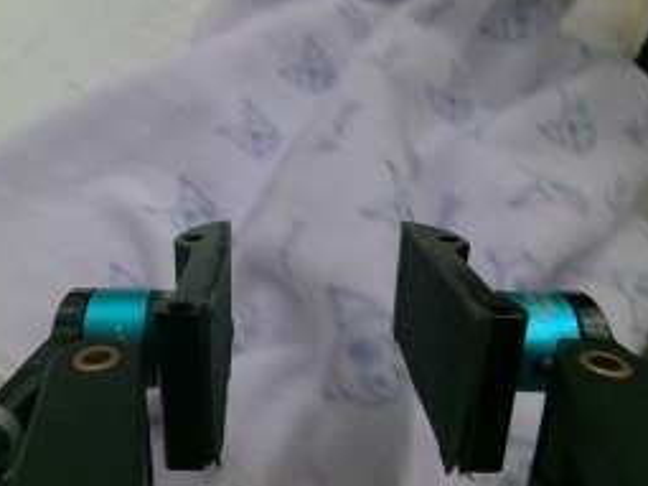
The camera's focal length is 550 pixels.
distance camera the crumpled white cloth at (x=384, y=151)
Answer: Around 22.2 cm.
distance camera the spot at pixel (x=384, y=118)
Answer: Around 23.1 cm.
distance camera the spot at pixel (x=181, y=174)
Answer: Around 22.4 cm.
